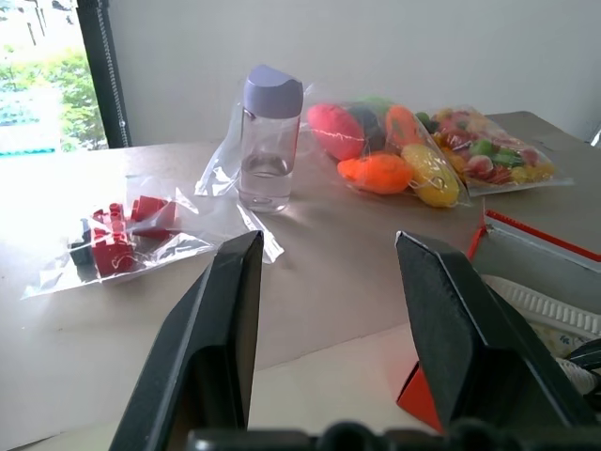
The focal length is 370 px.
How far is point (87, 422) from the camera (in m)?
0.232
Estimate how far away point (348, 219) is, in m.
0.396
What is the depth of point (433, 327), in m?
0.075
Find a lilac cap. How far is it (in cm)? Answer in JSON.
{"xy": [272, 93], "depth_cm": 31.5}
